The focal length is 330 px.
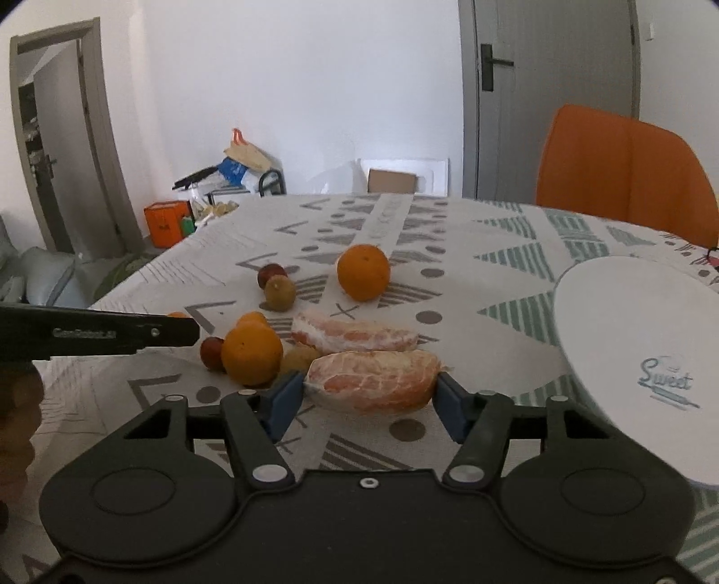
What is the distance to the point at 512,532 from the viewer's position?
0.039 meters

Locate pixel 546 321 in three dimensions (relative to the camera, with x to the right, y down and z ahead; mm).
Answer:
(129, 17, 220)

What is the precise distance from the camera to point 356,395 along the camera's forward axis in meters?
0.121

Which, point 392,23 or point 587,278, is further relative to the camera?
point 392,23

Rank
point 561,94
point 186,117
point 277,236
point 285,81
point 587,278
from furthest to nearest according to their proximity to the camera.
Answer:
point 186,117 → point 285,81 → point 561,94 → point 277,236 → point 587,278

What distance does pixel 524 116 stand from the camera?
126.7cm

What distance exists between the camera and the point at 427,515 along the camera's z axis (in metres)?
0.046

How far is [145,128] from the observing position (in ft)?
6.168

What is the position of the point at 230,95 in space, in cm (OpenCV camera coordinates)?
(-82.8, -120.8, 160.8)

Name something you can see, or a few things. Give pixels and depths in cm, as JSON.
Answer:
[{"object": "white plate", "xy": [629, 342], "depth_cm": 18.5}]

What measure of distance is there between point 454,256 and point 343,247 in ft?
0.359

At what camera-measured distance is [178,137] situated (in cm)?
185.7

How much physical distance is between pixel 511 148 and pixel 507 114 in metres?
0.169

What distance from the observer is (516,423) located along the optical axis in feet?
0.261

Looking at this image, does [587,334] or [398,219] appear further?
[398,219]

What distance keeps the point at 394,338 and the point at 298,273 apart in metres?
0.131

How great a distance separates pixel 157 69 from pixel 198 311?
2475 millimetres

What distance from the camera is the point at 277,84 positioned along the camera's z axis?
151.9 cm
